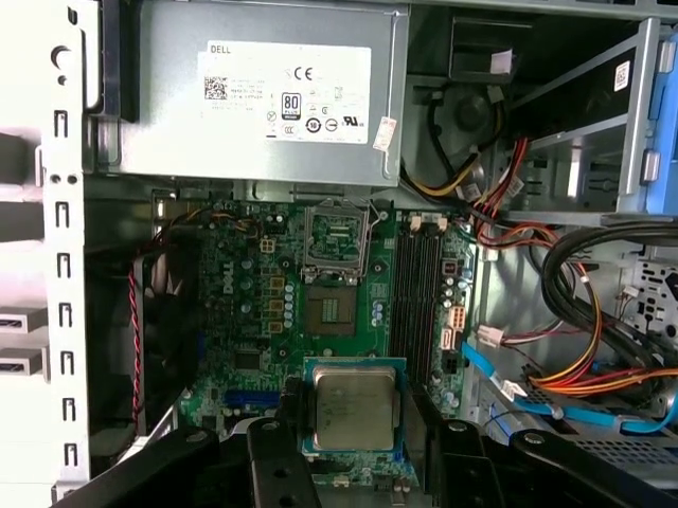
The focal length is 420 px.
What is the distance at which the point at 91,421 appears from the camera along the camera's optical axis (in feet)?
0.642

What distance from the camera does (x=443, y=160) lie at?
34.3 cm

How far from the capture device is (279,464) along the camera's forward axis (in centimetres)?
8.9

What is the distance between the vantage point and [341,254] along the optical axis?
0.343 m

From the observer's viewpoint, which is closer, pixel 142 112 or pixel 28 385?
pixel 142 112

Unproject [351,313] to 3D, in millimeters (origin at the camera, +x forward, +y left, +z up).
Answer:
(346, -12, -43)

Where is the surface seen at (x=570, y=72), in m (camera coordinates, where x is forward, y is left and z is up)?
(0.253, -0.142, 0.116)

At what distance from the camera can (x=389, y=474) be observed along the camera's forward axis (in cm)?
36.7

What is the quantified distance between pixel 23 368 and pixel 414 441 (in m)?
0.343

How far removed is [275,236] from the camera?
0.340m

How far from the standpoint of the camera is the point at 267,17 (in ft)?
0.608

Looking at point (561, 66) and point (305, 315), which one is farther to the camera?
point (305, 315)

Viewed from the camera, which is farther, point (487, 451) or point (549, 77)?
point (549, 77)

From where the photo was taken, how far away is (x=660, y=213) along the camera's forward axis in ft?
0.635

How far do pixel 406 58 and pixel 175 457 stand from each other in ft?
0.594

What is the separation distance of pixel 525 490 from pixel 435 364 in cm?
25.5

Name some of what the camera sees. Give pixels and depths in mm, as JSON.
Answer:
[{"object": "cpu", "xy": [355, 406], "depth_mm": 156}, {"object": "grey power supply", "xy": [266, 89], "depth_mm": 190}, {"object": "soldered dark-grey chip", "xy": [247, 361], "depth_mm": 351}, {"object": "green board", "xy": [238, 307], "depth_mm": 346}]

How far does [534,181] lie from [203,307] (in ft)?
0.958
